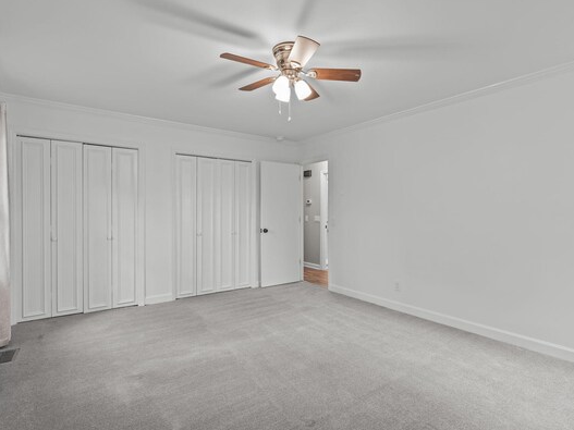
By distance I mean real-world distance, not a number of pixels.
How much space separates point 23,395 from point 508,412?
10.5 feet

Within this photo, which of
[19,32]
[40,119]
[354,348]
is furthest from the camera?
[40,119]

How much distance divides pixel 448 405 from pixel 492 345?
1290mm

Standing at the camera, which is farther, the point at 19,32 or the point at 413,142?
the point at 413,142

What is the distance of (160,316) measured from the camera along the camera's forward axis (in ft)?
13.3

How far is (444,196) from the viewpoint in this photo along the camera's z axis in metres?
3.72

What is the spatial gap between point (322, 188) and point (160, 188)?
139 inches

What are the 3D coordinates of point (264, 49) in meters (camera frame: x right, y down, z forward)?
(-0.17, -1.25, 2.53)

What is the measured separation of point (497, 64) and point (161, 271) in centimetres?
444

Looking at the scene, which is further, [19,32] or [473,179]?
[473,179]

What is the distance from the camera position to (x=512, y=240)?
317 centimetres

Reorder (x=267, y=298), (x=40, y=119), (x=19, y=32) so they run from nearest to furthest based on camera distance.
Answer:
1. (x=19, y=32)
2. (x=40, y=119)
3. (x=267, y=298)

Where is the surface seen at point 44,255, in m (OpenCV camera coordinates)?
(-2.78, 0.46, 3.93)

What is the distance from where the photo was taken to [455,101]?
355cm

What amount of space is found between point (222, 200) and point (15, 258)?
2533 mm

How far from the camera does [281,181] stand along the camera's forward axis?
568cm

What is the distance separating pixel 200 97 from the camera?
3.62 metres

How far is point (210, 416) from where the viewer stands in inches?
83.7

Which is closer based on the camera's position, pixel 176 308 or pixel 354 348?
pixel 354 348

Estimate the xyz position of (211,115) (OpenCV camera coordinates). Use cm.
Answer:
(-96, -128, 433)

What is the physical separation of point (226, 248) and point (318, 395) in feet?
10.5

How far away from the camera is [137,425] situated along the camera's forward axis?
2.04 meters

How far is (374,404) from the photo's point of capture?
2.22 meters
